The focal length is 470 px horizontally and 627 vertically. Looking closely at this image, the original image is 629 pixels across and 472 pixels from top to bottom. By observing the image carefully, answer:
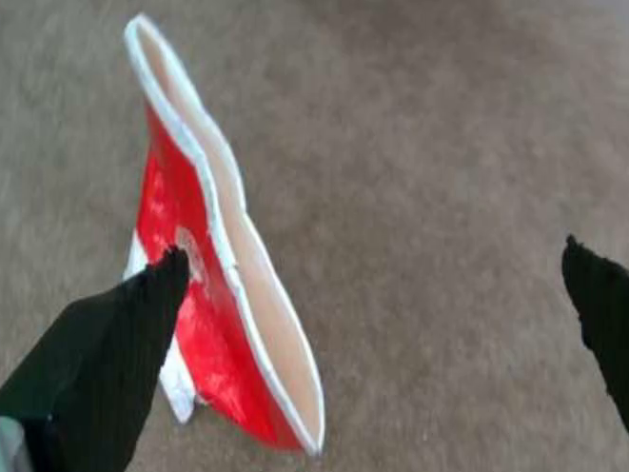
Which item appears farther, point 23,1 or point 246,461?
point 23,1

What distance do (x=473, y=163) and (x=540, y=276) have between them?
0.082 metres

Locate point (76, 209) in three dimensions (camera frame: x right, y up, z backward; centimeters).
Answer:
(-14.0, 1.1, -28.5)

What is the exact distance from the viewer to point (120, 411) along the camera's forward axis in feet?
0.298

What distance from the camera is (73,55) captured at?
0.319 m

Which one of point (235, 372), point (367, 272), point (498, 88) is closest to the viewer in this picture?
point (235, 372)

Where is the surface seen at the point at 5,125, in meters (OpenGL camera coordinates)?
(-0.185, 0.050, -0.294)

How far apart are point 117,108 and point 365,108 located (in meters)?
0.172

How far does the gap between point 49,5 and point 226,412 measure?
0.240m

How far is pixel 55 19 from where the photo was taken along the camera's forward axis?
12.82 inches

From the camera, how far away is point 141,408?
0.100m

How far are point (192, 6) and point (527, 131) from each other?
10.86 inches

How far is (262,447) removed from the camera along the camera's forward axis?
0.853ft

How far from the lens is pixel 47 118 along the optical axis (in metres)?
0.300

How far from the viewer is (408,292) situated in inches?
12.22

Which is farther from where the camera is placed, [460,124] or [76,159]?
[460,124]

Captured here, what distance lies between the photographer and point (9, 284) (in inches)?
10.37

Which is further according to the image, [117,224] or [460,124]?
[460,124]

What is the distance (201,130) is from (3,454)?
6.16 inches

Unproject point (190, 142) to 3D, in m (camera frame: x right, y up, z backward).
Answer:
(-0.053, 0.030, -0.209)

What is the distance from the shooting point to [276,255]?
0.986 feet

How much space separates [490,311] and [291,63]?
0.653ft

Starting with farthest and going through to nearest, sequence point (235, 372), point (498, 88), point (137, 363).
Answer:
point (498, 88) > point (235, 372) > point (137, 363)
